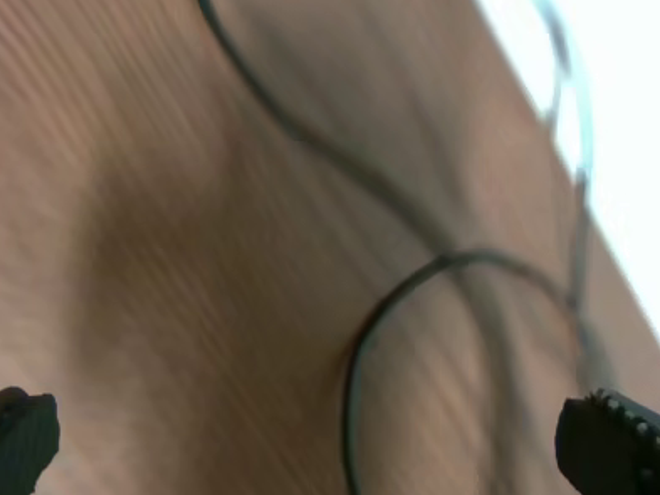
How do point (x=610, y=311) and point (x=24, y=27) compare, which is closer to the camera?
A) point (x=610, y=311) B) point (x=24, y=27)
Answer:
B) point (x=24, y=27)
distance camera point (x=355, y=433)
A) 23.0 cm B) 11.3 cm
Answer:
A) 23.0 cm
Find the depth of point (x=15, y=217).
A) 31.6 cm B) 17.6 cm
Answer:
B) 17.6 cm
Need depth of point (x=513, y=17) from the camera.
A) 49.4 cm B) 29.6 cm
Answer:
B) 29.6 cm
Quick one: depth of point (x=284, y=480)?
A) 12.2 cm B) 21.3 cm
Answer:
B) 21.3 cm
Between point (x=610, y=311) and point (x=24, y=27), what's the distance?
A) 32.4 cm B) 60.9 cm
Answer:
A) 32.4 cm
